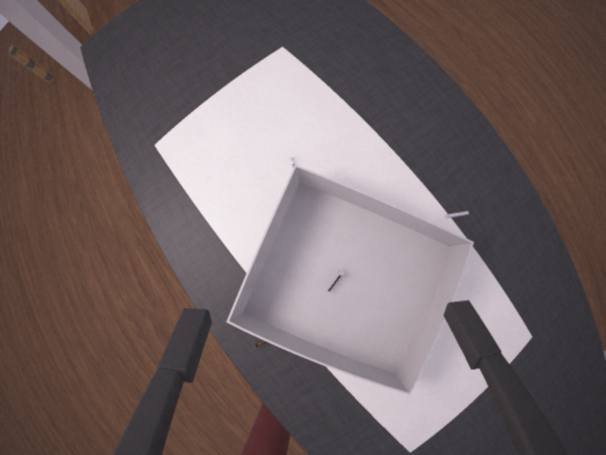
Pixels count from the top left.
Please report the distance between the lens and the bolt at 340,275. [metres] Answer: roughly 0.348 metres
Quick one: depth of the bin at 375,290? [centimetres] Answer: roughly 35.0 centimetres
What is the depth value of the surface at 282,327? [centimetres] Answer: roughly 35.0 centimetres
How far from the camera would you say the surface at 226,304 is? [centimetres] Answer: roughly 36.0 centimetres
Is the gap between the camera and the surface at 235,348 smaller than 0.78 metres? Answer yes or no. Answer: yes
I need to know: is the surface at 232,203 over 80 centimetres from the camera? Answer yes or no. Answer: no
